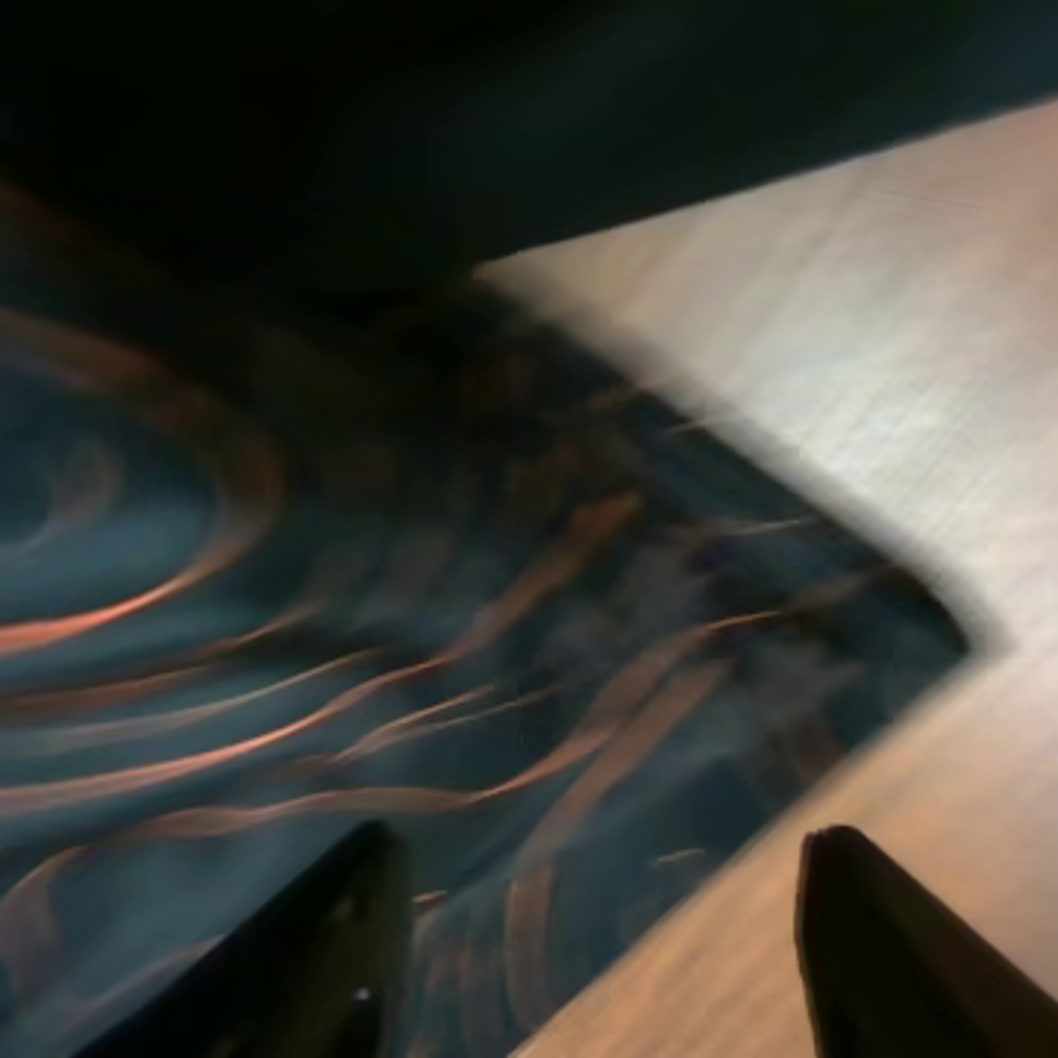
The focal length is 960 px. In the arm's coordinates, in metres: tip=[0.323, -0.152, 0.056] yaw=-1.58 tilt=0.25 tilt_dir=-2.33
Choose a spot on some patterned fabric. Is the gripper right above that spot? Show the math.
Patterned fabric: at (177, 583)
Spot straight below the gripper: (530, 536)
Offset right in the picture ~ -0.052 m
Offset up in the picture ~ -0.001 m
Picture right, in the arm's axes = (cos(yaw), sin(yaw)) = (cos(-1.58), sin(-1.58)) = (-0.009, -1.000)
Picture up, in the arm's axes = (-sin(yaw), cos(yaw)) = (1.000, -0.009)
Move = offset right * picture right + offset up * picture up = -0.052 * (-0.009, -1.000) + (-0.001) * (1.000, -0.009) = (-0.001, 0.052) m
Goal = tip + move = (0.323, -0.152) + (-0.001, 0.052) = (0.322, -0.100) m
Distance to move = sqrt((-0.001)**2 + 0.052**2) = 0.052 m
Lined up (within 0.02 m)? 0.052 >= 0.02, so no
